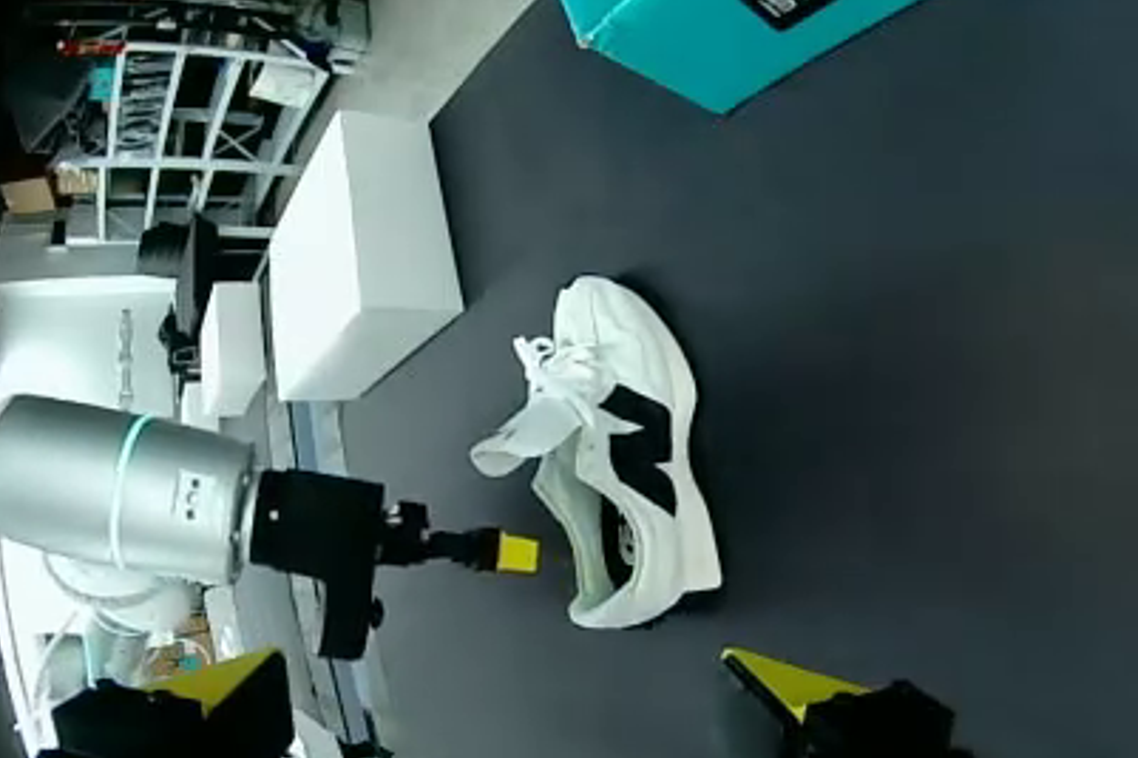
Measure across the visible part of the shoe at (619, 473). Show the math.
Physical size ≈ 25.0 cm
Edge pixels: (534, 338), (697, 595)
Apparent size = √((697 − 534)² + (595 − 338)²) = 304 px
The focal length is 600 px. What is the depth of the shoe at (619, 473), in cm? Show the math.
Depth = focal length × physical size ÷ apparent size = 600 × 25.0 ÷ 304 = 49.3 cm
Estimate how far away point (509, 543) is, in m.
0.40
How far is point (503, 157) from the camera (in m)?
0.64
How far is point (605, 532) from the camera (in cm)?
48.8
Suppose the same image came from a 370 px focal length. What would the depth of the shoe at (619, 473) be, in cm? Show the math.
Depth = focal length × physical size ÷ apparent size = 370 × 25.0 ÷ 304 = 30.4 cm
